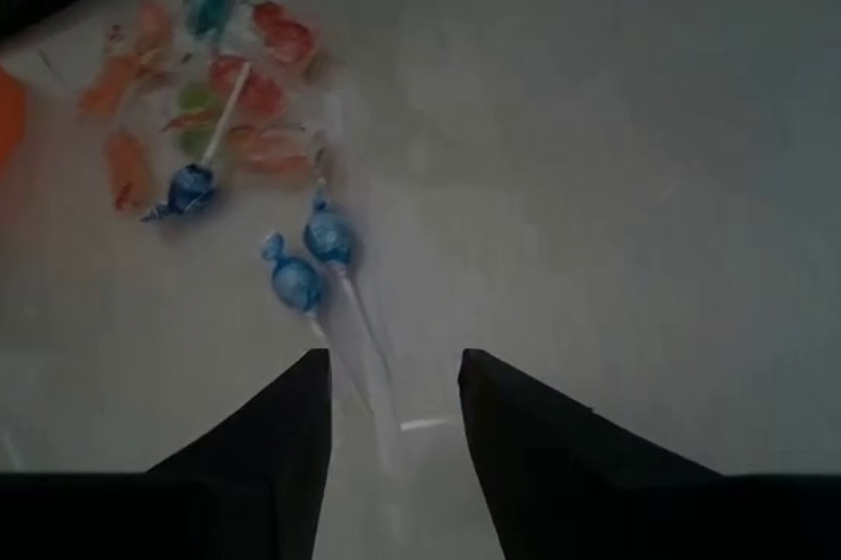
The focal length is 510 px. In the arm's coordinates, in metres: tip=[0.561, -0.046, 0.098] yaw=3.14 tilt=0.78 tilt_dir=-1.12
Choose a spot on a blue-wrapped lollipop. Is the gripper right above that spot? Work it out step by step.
Blue-wrapped lollipop: at (190, 185)
Going straight down, the gripper lands at: (481, 402)
Gap right in the picture ≈ -0.129 m
Gap up in the picture ≈ 0.108 m
Picture right, in the arm's axes = (cos(yaw), sin(yaw)) = (cos(3.14), sin(3.14)) = (-1.000, 0.002)
Picture up, in the arm's axes = (-sin(yaw), cos(yaw)) = (-0.002, -1.000)
Move = gap right × picture right + gap up × picture up = -0.129 × (-1.000, 0.002) + 0.108 × (-0.002, -1.000) = (0.129, -0.108) m
New position = tip + move = (0.561, -0.046) + (0.129, -0.108) = (0.690, -0.154) m
Distance to move = √(0.129² + (-0.108)²) = 0.168 m
Lined up (within 0.02 m)? 0.168 ≥ 0.02, so no
